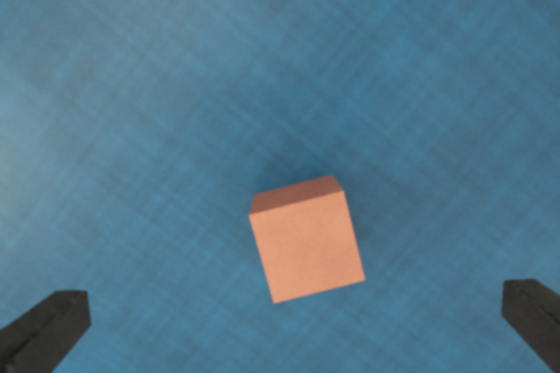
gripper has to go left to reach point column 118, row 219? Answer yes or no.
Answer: Yes
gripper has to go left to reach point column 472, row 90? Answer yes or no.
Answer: No
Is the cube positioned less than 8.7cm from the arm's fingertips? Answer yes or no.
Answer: Yes
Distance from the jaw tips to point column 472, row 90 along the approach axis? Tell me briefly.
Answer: About 9.2cm along the axis.
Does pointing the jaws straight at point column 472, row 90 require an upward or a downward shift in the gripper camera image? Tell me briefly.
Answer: Up, in the camera frame.
